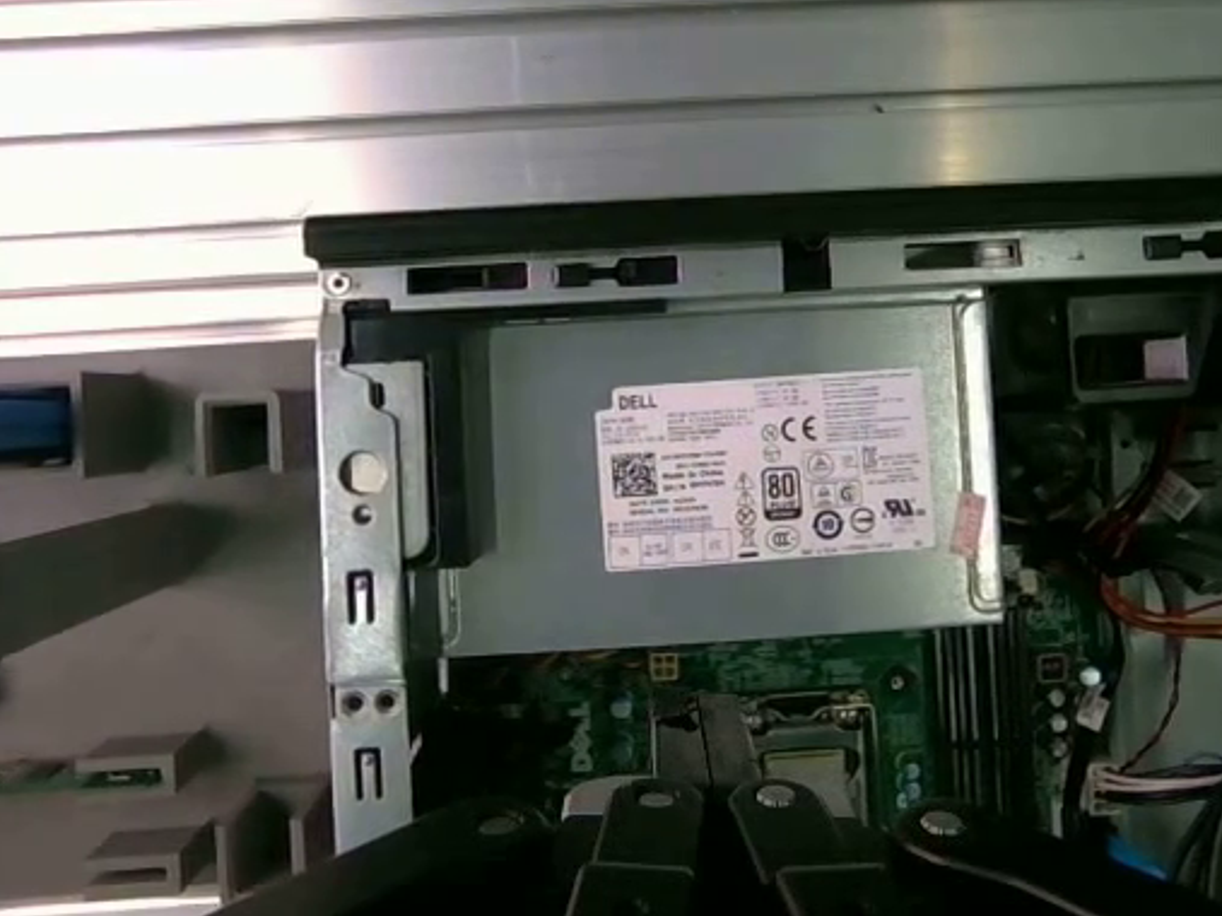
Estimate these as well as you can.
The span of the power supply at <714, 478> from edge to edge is 7.6 centimetres.
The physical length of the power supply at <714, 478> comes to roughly 11.8 centimetres.
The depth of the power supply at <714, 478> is 22.2 centimetres.
